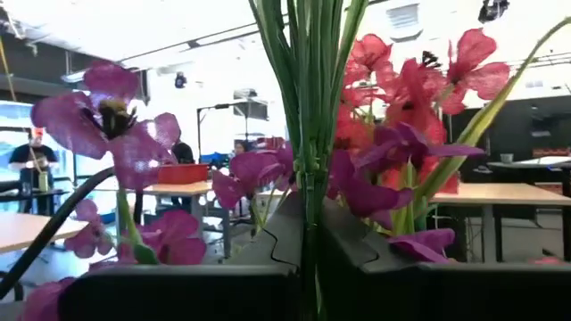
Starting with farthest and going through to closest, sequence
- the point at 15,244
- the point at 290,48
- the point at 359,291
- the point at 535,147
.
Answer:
1. the point at 535,147
2. the point at 15,244
3. the point at 290,48
4. the point at 359,291

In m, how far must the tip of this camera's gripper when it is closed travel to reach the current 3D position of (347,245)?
0.042

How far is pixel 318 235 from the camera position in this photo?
87mm

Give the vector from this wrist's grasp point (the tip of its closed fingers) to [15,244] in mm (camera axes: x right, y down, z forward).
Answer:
(-1021, 311, 975)

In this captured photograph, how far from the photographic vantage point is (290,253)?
0.204 feet

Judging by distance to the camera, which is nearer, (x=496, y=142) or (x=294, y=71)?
(x=294, y=71)

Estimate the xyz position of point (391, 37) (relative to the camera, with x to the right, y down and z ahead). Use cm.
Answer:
(133.3, -149.7, 358.2)

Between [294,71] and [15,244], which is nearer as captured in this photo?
[294,71]

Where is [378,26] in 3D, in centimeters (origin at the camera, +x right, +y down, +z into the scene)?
(113.9, -157.5, 346.2)

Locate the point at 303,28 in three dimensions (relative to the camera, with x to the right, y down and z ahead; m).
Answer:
(0.006, -0.039, 0.088)

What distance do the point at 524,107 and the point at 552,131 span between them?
0.928 feet

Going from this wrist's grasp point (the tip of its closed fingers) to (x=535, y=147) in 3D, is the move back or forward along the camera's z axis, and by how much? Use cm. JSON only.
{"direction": "forward", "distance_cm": 226.3}

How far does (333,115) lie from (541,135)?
3.093 metres

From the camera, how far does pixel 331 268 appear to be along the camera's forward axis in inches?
3.07

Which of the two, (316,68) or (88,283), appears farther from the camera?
(316,68)

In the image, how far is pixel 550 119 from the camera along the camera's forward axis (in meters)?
2.330

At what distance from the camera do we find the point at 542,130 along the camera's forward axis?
235.6cm

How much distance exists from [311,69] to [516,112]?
3.142m

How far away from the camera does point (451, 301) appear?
3.5 cm

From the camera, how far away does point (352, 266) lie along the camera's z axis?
0.062 meters

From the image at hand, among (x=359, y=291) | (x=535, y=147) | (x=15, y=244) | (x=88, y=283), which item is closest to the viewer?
(x=88, y=283)

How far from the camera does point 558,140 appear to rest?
2.284 meters

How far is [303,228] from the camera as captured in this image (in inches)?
3.01

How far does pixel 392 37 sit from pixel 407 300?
13.354 ft

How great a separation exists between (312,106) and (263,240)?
4.6 cm

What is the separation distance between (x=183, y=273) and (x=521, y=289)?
41 millimetres

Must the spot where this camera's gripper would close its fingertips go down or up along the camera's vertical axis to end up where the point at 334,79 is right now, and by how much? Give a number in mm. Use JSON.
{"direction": "up", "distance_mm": 44}
